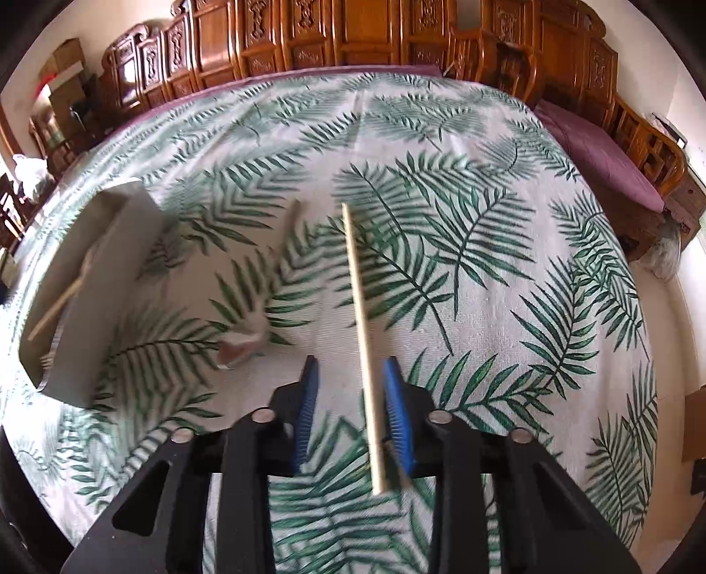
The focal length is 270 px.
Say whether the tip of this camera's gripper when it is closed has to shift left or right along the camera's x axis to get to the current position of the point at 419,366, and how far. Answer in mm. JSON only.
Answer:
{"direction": "right", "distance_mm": 37}

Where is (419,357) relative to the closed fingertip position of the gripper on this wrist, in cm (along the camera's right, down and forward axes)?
(3.7, -0.3, 1.7)

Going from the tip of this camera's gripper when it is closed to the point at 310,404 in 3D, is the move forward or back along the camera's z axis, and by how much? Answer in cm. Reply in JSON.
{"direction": "back", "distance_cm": 3.3}

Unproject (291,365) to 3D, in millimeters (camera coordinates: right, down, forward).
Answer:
(-34, 38, 148)

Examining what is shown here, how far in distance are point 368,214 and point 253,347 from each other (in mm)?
126

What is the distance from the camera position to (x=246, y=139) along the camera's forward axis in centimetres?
28.3

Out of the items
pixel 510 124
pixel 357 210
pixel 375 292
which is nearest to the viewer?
pixel 375 292

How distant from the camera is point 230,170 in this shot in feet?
0.815

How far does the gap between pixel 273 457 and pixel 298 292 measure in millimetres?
117

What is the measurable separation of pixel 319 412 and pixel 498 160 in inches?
11.61

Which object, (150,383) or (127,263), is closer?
(150,383)

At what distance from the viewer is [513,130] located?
282 mm

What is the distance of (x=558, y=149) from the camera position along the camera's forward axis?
0.871ft

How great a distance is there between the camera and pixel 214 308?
0.168 metres

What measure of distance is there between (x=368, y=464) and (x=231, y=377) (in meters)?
0.092

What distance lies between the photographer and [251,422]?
7.5cm

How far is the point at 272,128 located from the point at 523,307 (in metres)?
0.340

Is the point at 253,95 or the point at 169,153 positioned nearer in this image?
the point at 169,153

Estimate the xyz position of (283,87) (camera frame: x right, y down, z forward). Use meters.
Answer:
(-0.128, -0.399, 0.389)

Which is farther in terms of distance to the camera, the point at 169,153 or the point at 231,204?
the point at 169,153

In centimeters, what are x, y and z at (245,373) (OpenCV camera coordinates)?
(-6.2, 4.4, 14.6)

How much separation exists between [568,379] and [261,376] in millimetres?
193

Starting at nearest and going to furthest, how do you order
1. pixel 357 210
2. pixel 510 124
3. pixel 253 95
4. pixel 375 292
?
pixel 375 292 → pixel 357 210 → pixel 510 124 → pixel 253 95

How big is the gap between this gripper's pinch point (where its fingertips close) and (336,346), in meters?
0.026

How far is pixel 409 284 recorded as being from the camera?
169 millimetres

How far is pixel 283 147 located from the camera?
261 millimetres

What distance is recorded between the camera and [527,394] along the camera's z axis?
128 mm
